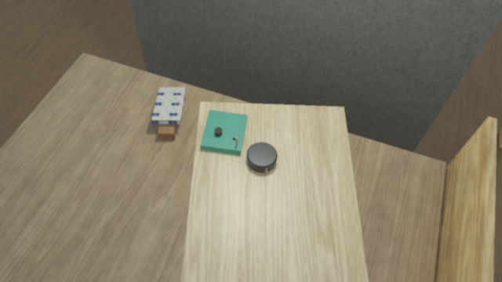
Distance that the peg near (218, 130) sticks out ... 1.7 cm
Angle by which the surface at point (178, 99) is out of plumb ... 75 deg
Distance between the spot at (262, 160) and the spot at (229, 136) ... 12.4 cm
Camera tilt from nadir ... 34 deg
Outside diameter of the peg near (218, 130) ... 2.3 cm
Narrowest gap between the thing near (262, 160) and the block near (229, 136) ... 1.8 cm
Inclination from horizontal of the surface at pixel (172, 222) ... 0 deg
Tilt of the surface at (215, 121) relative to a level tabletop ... 0 deg
